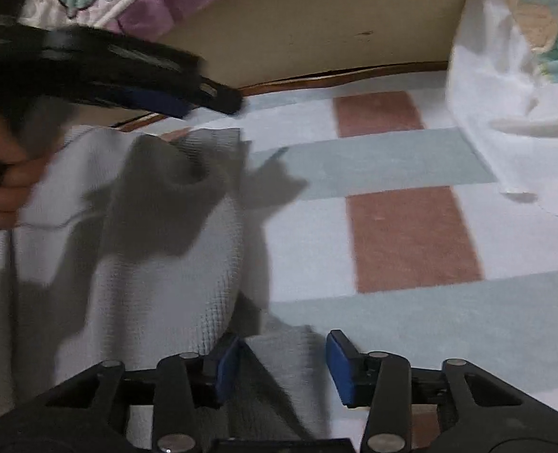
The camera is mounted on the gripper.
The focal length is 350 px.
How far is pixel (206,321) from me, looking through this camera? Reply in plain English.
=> I'd estimate 153 mm.
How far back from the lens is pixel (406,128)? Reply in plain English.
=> 254 mm or so.
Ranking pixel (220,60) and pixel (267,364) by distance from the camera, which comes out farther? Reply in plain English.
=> Looks like pixel (220,60).
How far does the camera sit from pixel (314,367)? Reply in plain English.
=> About 138 mm.
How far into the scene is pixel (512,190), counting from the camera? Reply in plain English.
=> The camera is 190 mm from pixel (512,190).
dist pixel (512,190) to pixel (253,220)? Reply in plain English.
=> Close to 170 mm.
